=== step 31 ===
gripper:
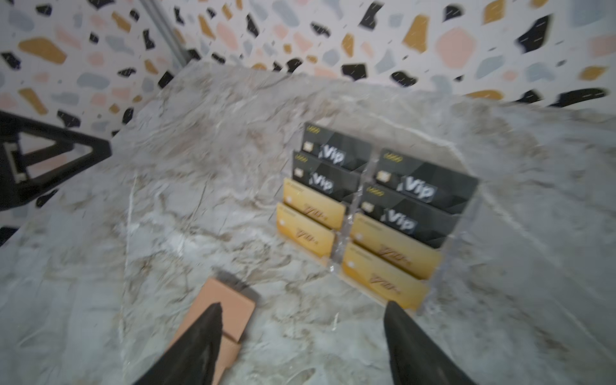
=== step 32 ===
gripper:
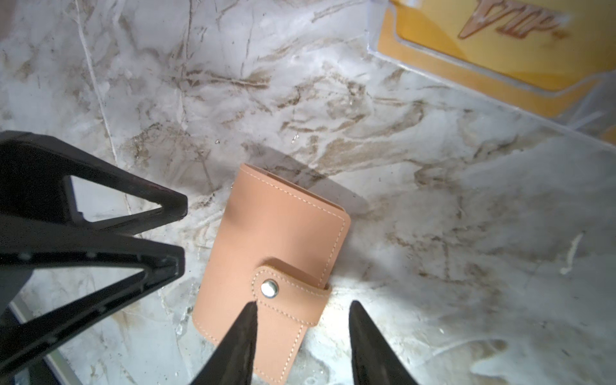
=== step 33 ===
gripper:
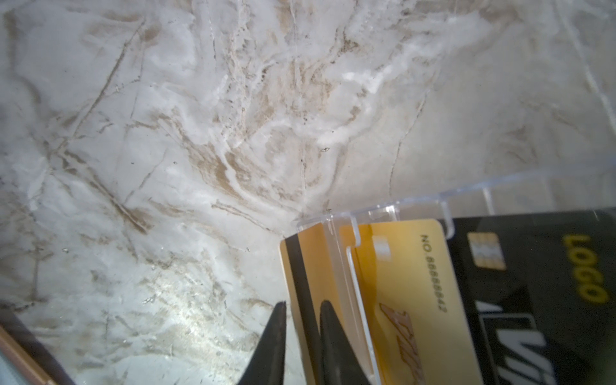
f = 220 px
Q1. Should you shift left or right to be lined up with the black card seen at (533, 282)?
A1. Right

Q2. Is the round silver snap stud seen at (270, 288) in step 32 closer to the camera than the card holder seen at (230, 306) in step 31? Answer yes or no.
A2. Yes

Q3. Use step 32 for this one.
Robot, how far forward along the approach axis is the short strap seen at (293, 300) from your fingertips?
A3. 17 millimeters

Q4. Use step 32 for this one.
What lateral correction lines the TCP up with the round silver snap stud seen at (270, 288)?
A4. 19 millimeters left

